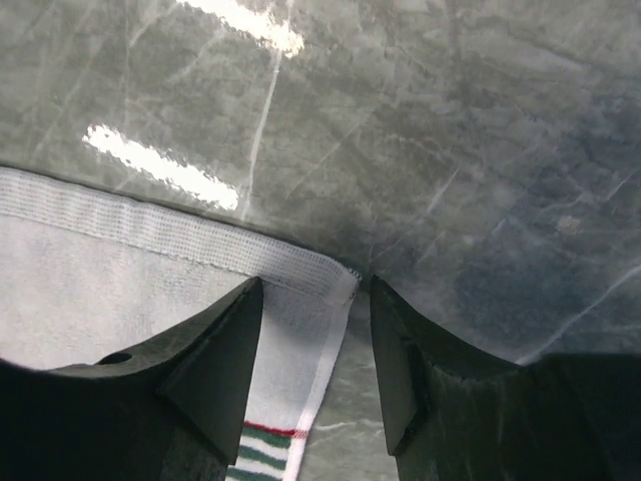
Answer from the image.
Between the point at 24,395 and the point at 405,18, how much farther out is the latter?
around 76 mm
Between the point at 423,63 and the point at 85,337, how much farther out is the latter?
around 50 mm
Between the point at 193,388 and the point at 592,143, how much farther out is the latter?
around 49 mm
